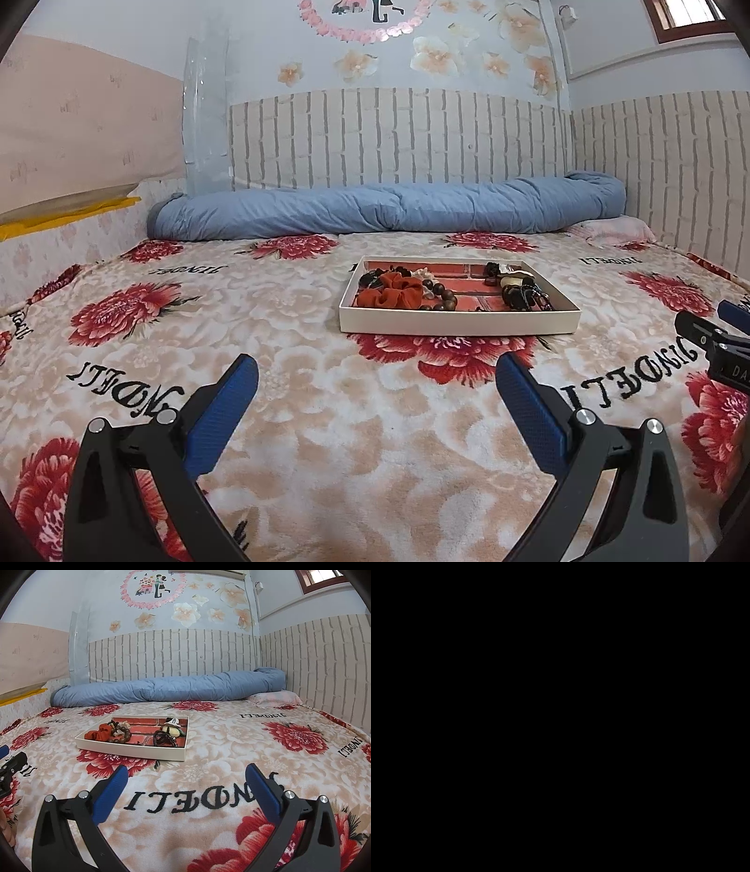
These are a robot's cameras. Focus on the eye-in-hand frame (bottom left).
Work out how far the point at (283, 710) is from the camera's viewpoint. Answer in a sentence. The depth is 70.1cm.
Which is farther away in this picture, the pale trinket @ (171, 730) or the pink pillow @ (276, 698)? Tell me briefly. The pink pillow.
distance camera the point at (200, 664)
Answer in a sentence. The camera is 128.4cm from the point at (200, 664).
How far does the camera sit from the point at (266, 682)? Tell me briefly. Looks like 85.8cm.
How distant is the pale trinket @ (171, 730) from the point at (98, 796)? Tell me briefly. Looks like 35.1cm.
